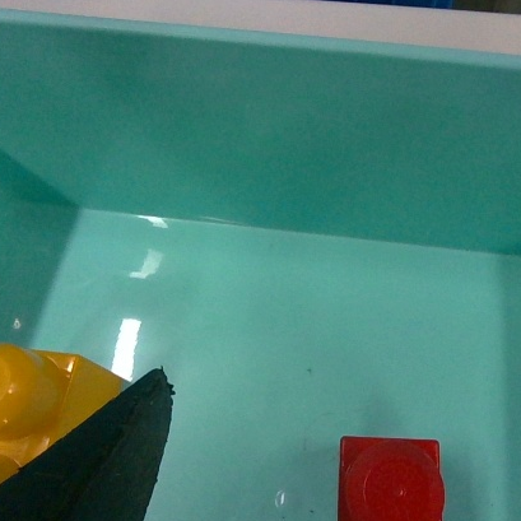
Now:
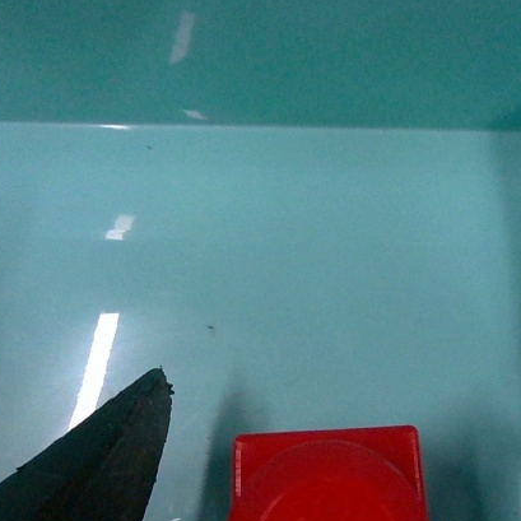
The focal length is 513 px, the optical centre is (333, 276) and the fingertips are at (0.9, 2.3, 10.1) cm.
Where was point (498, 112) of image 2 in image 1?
[505, 243]
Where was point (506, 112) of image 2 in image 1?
[511, 243]
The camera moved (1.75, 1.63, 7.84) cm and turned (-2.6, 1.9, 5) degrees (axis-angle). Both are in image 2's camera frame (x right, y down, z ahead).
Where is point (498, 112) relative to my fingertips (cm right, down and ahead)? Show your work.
In image 1: (505, 243)
Lens distortion: small
With the camera's turn undone = (505, 243) rotated by (2.6, -1.9, -5) degrees = (483, 206)
Parallax in y = 206 − 112 = 94 px
Pixels from centre = 206 − 276 = -70 px
Depth = (focal length × move down − pixels from centre × move ahead) ÷ parallax = (513 × 1.63 − (-70) × 7.84) ÷ 94 = (836.19 − (-548.8)) ÷ 94 = 1384.99 ÷ 94 = 14.7 cm
Right of the camera = (x − centre x) × depth ÷ focal length = (498 − 333) × 14.7 ÷ 513 = 4.7 cm
Down from the camera = (y − centre y) × depth ÷ focal length = (112 − 276) × 14.7 ÷ 513 = -4.7 cm
Offset = (right, down, depth) − fingertips = (4.7, -4.7, 14.7) − (0.9, 2.3, 10.1) = (3.8, -7.0, 4.6) cm
Between the fingers? no
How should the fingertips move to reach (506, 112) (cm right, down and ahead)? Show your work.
In image 1: (511, 243)
Lens distortion: small
With the camera's turn undone = (511, 243) rotated by (2.6, -1.9, -5) degrees = (488, 205)
Parallax in y = 205 − 112 = 93 px
Pixels from centre = 205 − 276 = -71 px
Depth = (focal length × move down − pixels from centre × move ahead) ÷ parallax = (513 × 1.63 − (-71) × 7.84) ÷ 93 = (836.19 − (-556.64)) ÷ 93 = 1392.83 ÷ 93 = 15.0 cm
Right of the camera = (x − centre x) × depth ÷ focal length = (506 − 333) × 15.0 ÷ 513 = 5.1 cm
Down from the camera = (y − centre y) × depth ÷ focal length = (112 − 276) × 15.0 ÷ 513 = -4.8 cm
Offset = (right, down, depth) − fingertips = (5.1, -4.8, 15.0) − (0.9, 2.3, 10.1) = (4.2, -7.1, 4.9) cm
Between the fingers? no
